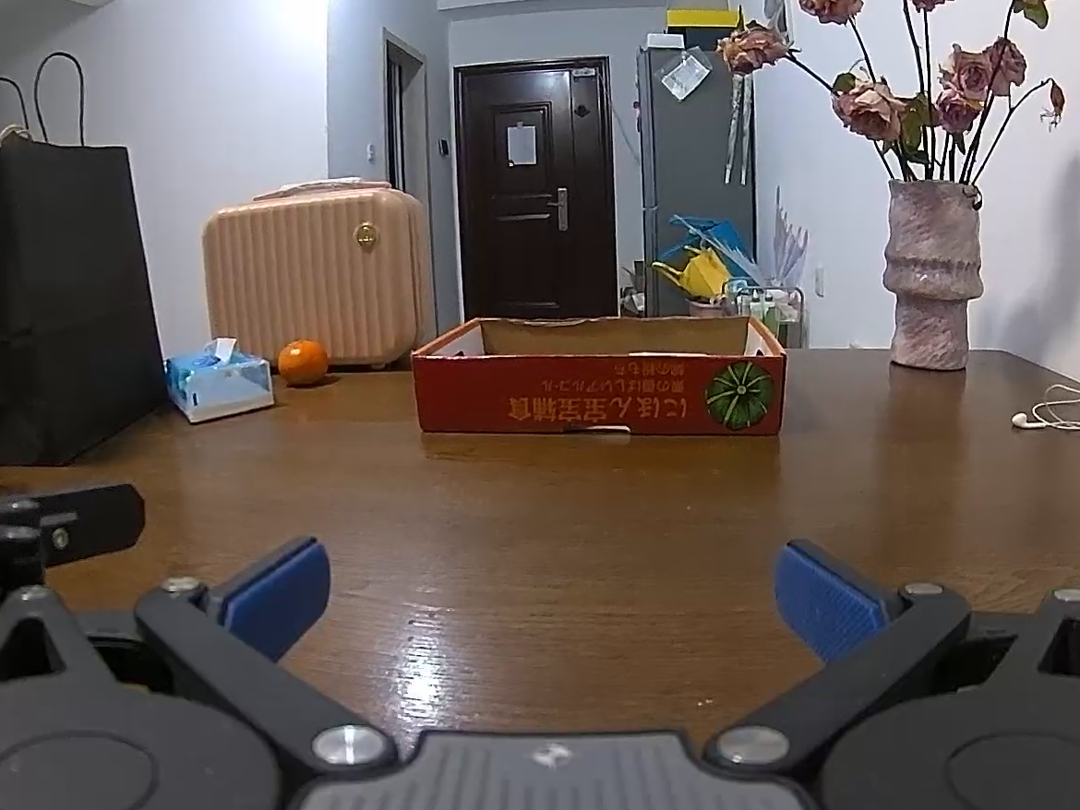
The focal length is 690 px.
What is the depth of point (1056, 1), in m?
0.629
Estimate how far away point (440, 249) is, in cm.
489.8
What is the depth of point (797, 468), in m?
0.502
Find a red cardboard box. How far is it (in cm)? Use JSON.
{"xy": [611, 372], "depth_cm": 58.0}
